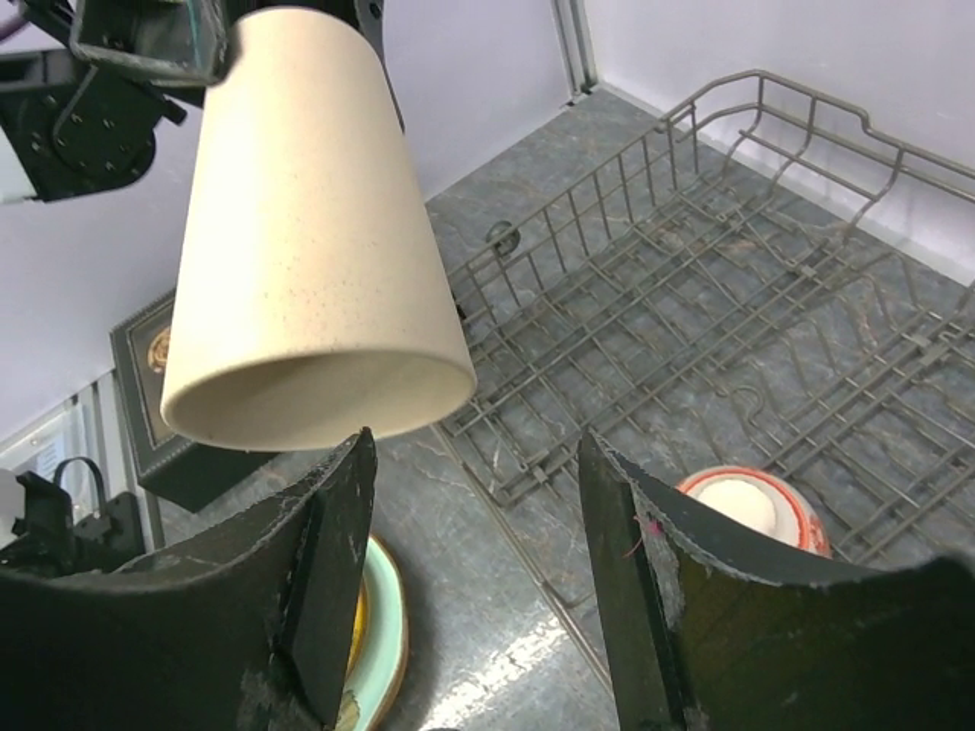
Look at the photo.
the dish rack @ column 681, row 311 is the destination; in depth from the camera, the tall beige cup goes farther
Left/right direction to push the dish rack @ column 681, row 311 to the tall beige cup: left.
